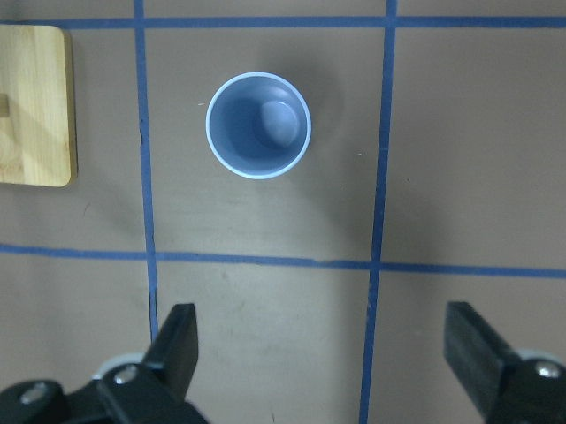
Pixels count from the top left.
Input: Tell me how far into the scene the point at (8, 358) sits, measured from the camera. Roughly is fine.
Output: about 0.49m
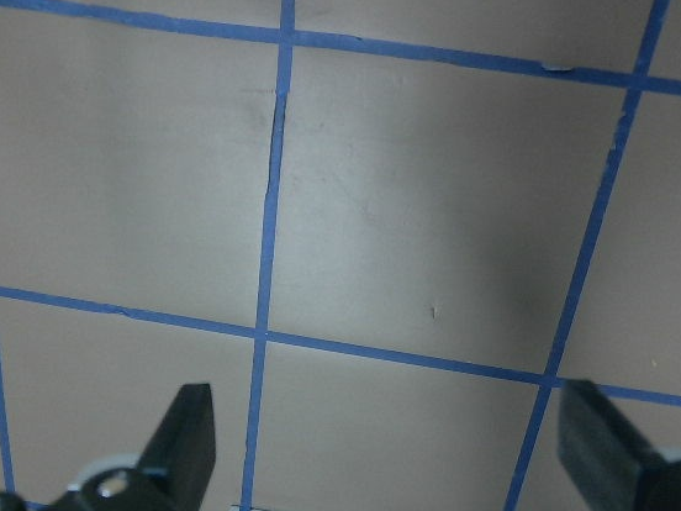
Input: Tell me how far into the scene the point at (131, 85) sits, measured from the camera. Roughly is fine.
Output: about 0.42m
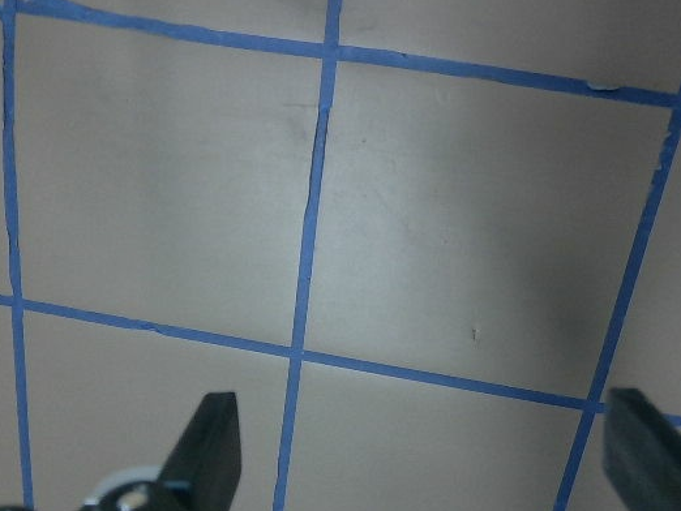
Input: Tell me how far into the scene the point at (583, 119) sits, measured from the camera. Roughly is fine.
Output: about 0.41m
